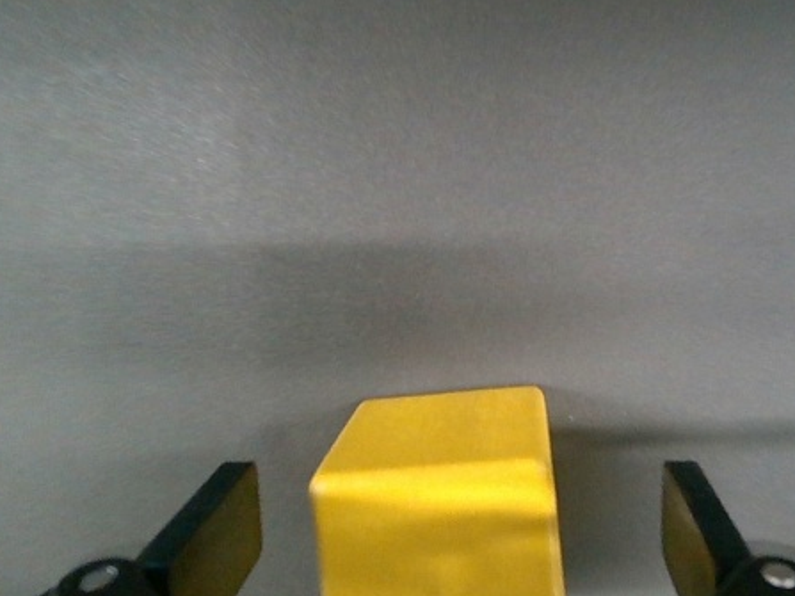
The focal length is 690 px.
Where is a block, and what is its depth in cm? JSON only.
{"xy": [438, 523], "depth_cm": 13.3}
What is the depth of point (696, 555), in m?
0.123
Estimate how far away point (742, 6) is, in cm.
17.3
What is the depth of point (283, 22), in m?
0.176
